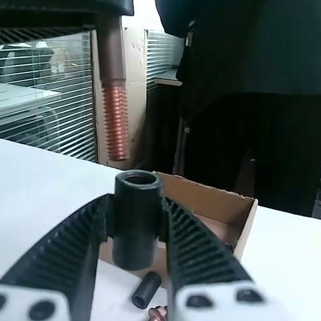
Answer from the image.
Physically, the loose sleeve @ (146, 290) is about 3.8 cm in length.
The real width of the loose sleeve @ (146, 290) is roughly 1.7 cm.
